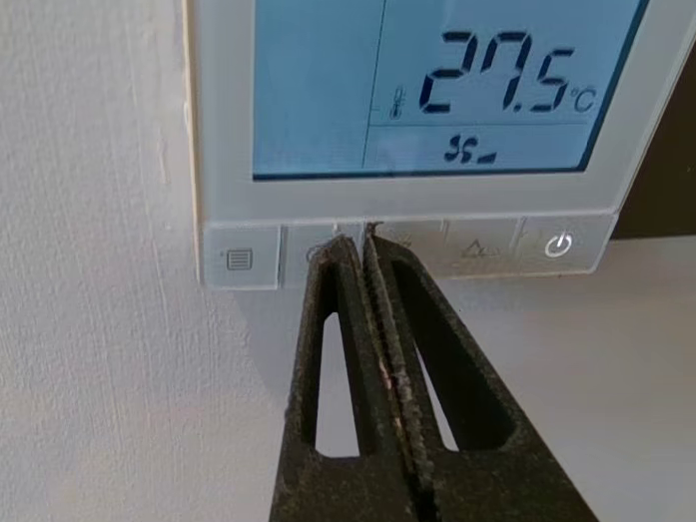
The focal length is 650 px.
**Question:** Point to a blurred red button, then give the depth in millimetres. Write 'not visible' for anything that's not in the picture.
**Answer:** not visible

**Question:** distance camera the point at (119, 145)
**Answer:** 127 mm

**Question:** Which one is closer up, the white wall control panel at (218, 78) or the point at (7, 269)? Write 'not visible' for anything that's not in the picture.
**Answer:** the white wall control panel at (218, 78)

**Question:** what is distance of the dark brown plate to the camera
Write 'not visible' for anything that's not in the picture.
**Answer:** not visible

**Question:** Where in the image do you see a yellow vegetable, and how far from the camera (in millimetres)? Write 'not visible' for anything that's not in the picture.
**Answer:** not visible

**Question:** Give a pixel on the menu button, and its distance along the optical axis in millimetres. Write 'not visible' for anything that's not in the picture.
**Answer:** (238, 258), 128 mm

